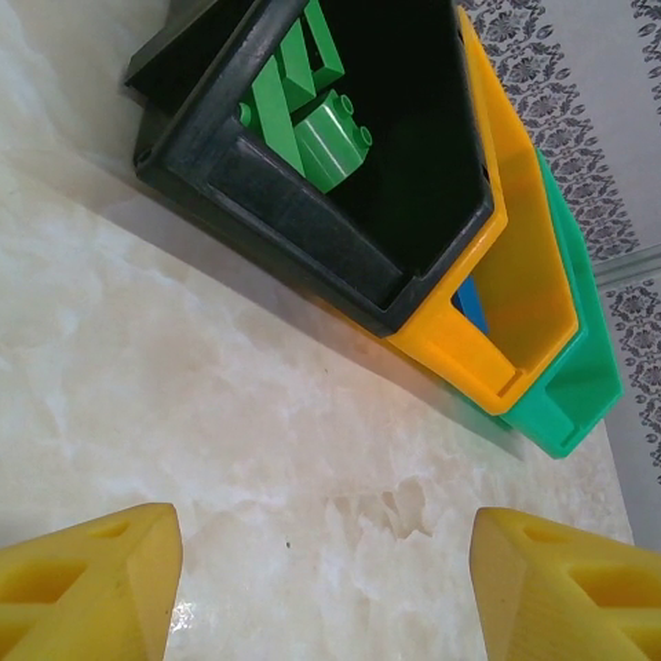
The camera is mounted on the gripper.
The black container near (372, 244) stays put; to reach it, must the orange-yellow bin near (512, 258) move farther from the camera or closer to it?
closer
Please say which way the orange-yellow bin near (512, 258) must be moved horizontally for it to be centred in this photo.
left
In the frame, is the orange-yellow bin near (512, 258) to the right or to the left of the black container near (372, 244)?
right
